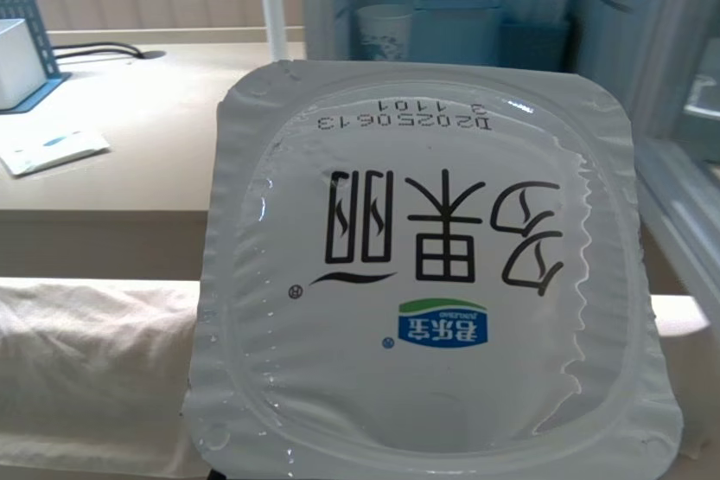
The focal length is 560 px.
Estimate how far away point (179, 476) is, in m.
0.96
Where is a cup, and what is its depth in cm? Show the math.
Location: (393, 46)
Edges: (359, 32), (410, 32)
Size in pixels = 410 - 359 = 51 px
Actual size ≈ 6.4 cm
Distance = focal length · actual size / size in pixels = 560 · 6.4 / 51 = 70.3 cm
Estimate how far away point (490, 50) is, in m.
0.79
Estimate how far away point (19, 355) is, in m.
0.97
